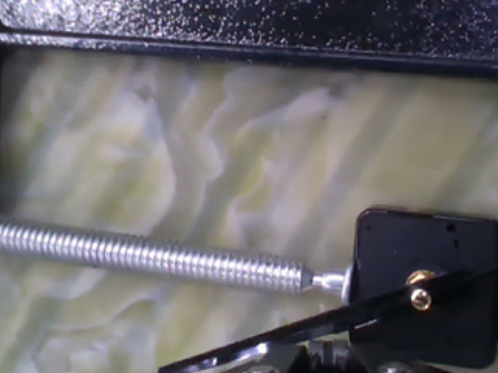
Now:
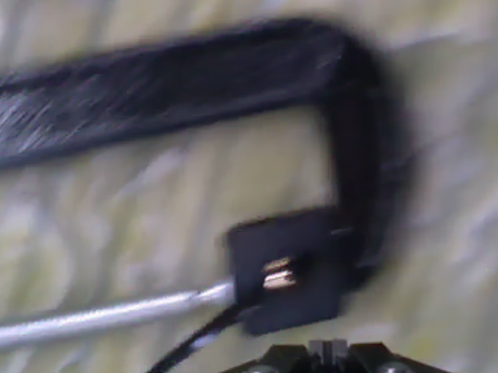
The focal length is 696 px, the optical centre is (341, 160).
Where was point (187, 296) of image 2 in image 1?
[296, 273]
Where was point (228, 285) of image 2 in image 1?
[344, 279]
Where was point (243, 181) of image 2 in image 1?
[405, 155]
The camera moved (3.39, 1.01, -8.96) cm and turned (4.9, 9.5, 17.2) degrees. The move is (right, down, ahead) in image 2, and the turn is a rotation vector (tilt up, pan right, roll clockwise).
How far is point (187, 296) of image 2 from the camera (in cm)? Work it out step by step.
Same point in image 1: (296, 273)
Lens distortion: small
Without the rotation = (296, 273) rotated by (-4.9, -9.5, -17.2) degrees = (224, 364)
Shift in y = 364 - 296 = 68 px
Pixels from centre = 364 - 160 = 204 px
Depth = (focal length * move down - pixels from centre * move ahead) / shift = (696 * 1.01 - 204 * (-8.96)) / 68 = (702.96 - (-1827.84)) / 68 = 2530.8 / 68 = 37.2 cm
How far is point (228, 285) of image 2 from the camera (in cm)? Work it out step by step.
Same point in image 1: (344, 279)
Lens distortion: small
Without the rotation = (344, 279) rotated by (-4.9, -9.5, -17.2) degrees = (274, 353)
Shift in y = 353 - 285 = 68 px
Pixels from centre = 353 - 160 = 193 px
Depth = (focal length * move down - pixels from centre * move ahead) / shift = (696 * 1.01 - 193 * (-8.96)) / 68 = (702.96 - (-1729.28)) / 68 = 2432.24 / 68 = 35.8 cm
